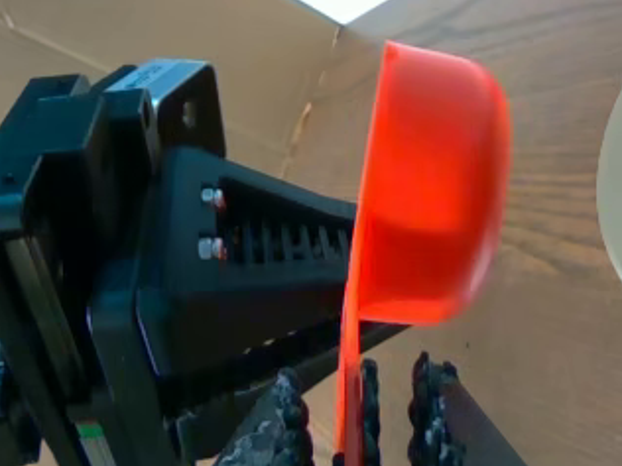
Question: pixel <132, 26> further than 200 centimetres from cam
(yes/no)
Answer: no

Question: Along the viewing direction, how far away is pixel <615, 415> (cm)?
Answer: 32.7 centimetres

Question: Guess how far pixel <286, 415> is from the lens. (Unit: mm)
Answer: 89 millimetres

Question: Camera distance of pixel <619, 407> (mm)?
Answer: 326 millimetres

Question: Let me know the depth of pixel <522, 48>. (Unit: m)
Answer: 0.521 metres

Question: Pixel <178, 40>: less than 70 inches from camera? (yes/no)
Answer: yes

